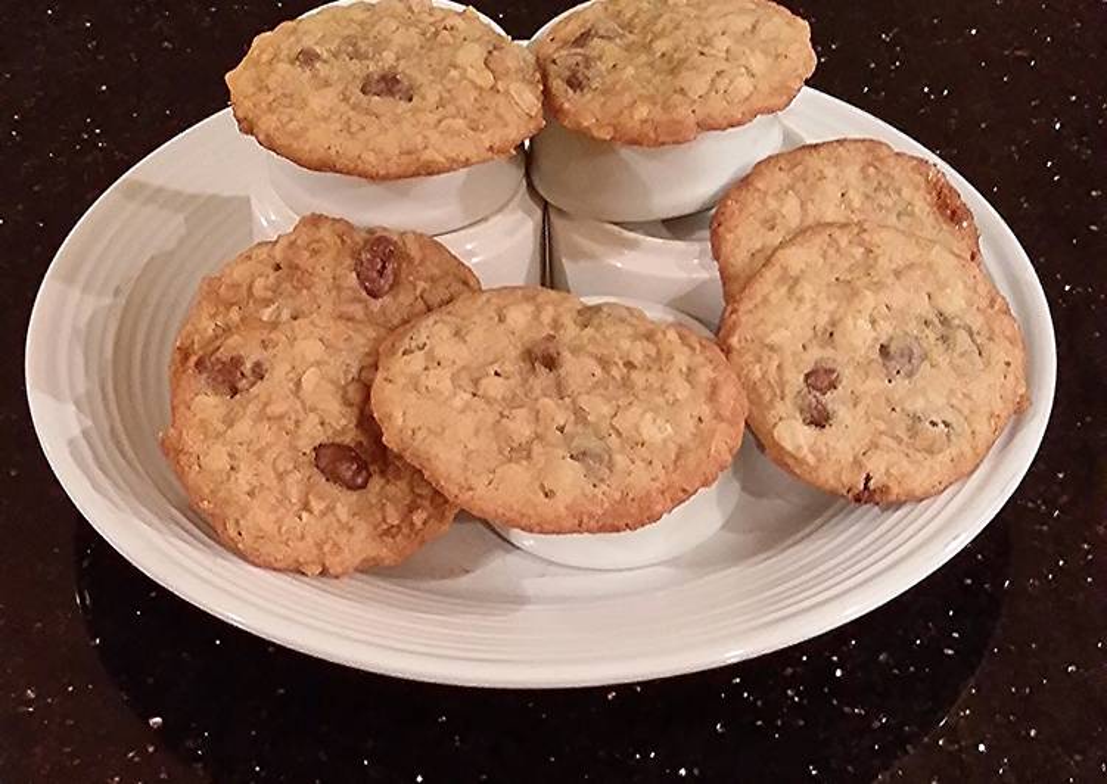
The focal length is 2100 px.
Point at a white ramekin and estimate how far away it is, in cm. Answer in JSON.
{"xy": [472, 243], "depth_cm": 54.9}
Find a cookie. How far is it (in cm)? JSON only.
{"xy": [557, 408], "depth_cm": 48.9}
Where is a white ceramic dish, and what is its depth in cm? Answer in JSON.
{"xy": [468, 569], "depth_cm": 52.4}
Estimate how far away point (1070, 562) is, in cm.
54.7
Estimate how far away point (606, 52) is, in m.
0.54
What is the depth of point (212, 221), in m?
0.61
